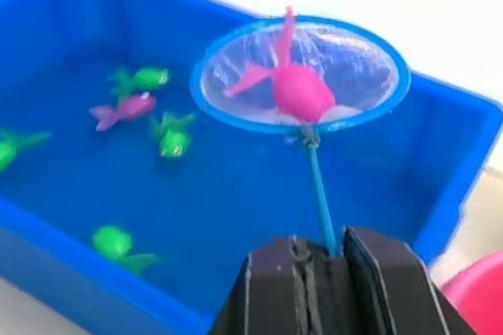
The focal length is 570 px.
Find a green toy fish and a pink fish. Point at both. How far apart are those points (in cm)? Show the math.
Green toy fish: at (168, 131), depth ≈ 32.6 cm
Pink fish: at (140, 104), depth ≈ 34.1 cm
Gap across the image ≈ 2.8 cm
Depth gap = 34.1 − 32.6 = 1.5 cm
Straight-line distance = √(gap across the image² + depth gap²) = √(2.8² + 1.5²) = 3.2 cm
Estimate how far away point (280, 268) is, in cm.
7.3
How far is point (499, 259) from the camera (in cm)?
18.1
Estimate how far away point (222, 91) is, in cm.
19.3
